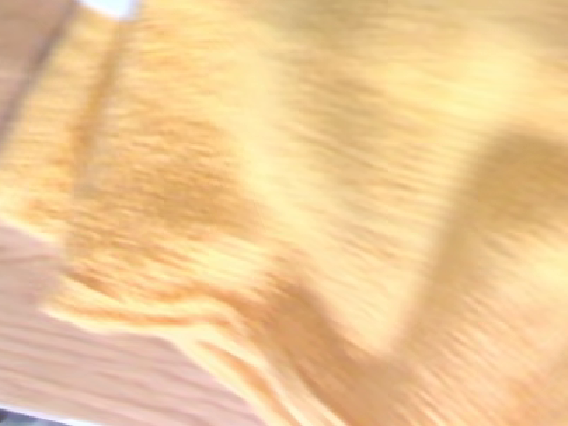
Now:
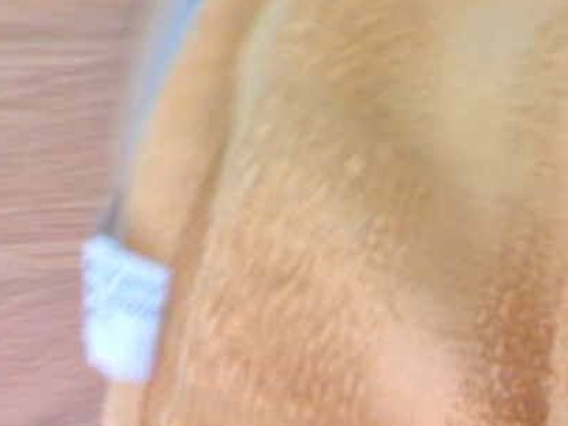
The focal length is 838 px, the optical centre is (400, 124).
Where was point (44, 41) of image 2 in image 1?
out of view
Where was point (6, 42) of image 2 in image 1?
out of view
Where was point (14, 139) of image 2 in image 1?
out of view
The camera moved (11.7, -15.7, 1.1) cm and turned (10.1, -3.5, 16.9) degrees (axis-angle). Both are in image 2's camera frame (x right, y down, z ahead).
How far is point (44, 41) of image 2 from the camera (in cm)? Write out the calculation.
In image 1: out of view, so can't triangulate
Depth by eye ≈ 21.0 cm
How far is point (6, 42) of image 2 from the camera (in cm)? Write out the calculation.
In image 1: out of view, so can't triangulate
Depth by eye ≈ 21.2 cm
